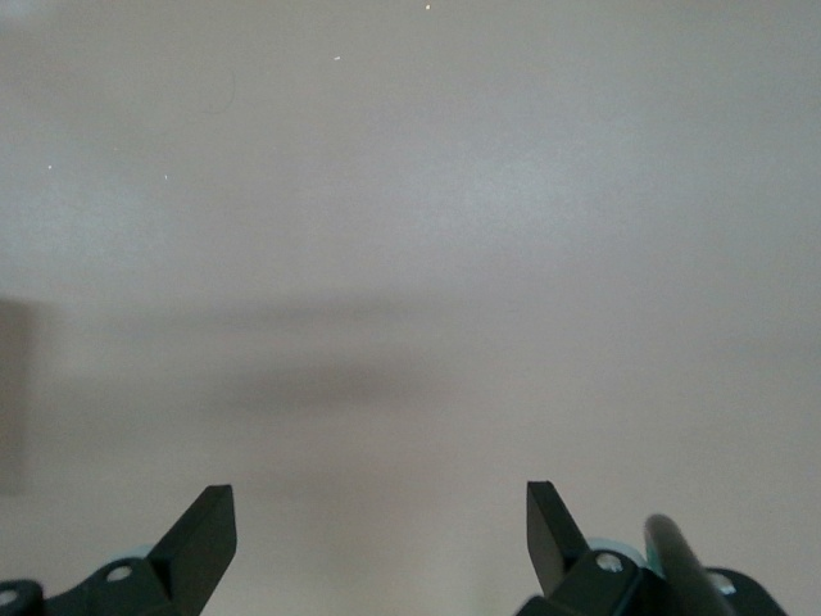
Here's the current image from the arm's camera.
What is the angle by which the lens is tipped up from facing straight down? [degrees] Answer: 8
